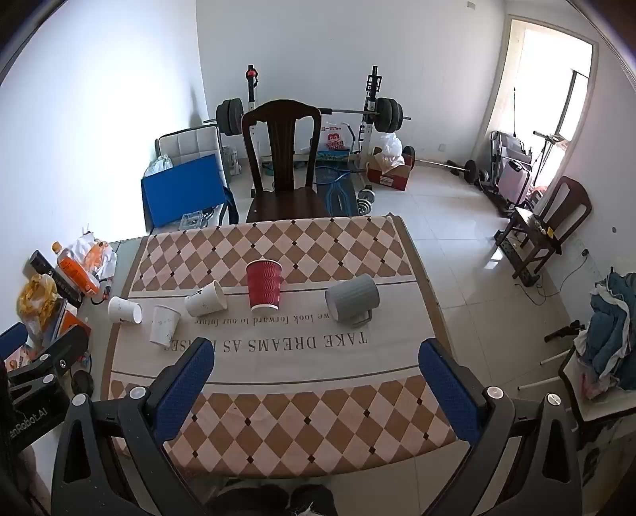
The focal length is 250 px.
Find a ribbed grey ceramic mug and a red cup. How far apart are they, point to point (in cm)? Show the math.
Ribbed grey ceramic mug: pixel (356, 296), depth: about 52.7 cm
Red cup: pixel (263, 273), depth: about 55.6 cm
Offset across the image: about 21.4 cm
Depth offset = 55.6 - 52.7 = 2.9 cm
Distance = sqrt(offset across the image^2 + depth offset^2) = sqrt(21.4^2 + 2.9^2) = 21.6 cm
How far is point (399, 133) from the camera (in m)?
2.229
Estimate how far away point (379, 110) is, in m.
1.702
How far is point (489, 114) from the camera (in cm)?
184.1
